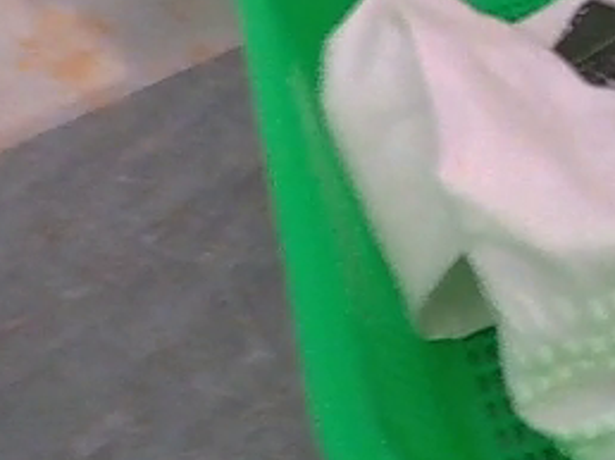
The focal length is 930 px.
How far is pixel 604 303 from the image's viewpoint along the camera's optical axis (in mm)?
282

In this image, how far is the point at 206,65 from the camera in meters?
0.543

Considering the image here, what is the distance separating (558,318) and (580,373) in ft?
0.068

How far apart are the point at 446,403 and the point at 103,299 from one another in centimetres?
17.8

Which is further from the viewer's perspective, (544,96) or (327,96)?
(327,96)

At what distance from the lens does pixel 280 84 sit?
14.00 inches

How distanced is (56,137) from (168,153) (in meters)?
0.081

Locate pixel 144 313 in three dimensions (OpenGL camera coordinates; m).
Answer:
(-0.075, -0.037, -0.435)

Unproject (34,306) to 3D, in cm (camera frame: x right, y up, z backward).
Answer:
(-13.1, -3.6, -45.8)

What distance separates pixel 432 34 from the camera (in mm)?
330

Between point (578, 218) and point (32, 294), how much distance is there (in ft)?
0.936

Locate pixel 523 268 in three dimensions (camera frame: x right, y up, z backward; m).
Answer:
(0.066, -0.011, -0.287)

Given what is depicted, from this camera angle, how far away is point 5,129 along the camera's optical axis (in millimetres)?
555

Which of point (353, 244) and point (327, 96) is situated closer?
point (353, 244)

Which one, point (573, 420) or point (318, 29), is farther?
point (318, 29)

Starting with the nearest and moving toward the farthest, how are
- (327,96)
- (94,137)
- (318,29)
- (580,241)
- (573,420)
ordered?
(580,241), (573,420), (327,96), (318,29), (94,137)

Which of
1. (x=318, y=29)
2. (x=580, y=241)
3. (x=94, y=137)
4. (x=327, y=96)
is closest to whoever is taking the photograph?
(x=580, y=241)

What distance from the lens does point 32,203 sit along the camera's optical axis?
507 mm

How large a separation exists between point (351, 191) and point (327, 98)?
0.145 feet

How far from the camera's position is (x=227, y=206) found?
464mm

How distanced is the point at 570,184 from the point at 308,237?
8.3 centimetres

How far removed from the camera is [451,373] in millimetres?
365

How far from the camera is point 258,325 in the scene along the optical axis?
41.3cm
